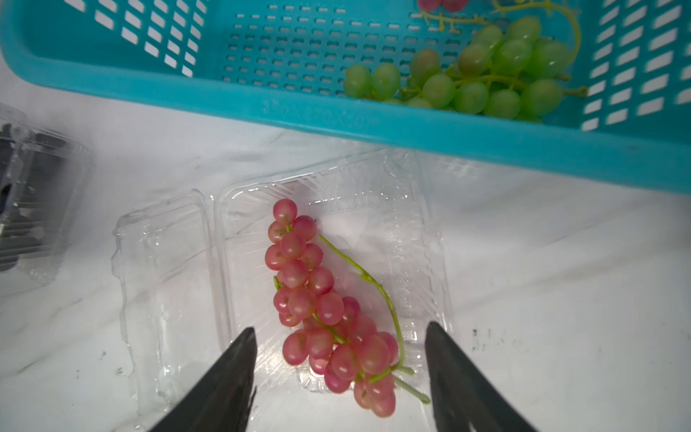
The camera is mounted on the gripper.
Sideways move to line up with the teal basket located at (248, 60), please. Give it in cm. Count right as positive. -8.2
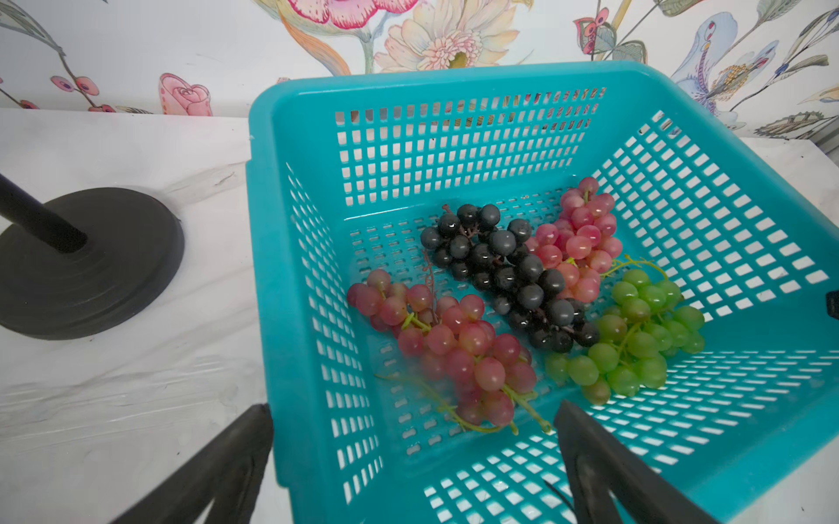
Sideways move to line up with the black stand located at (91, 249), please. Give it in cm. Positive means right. -22.4
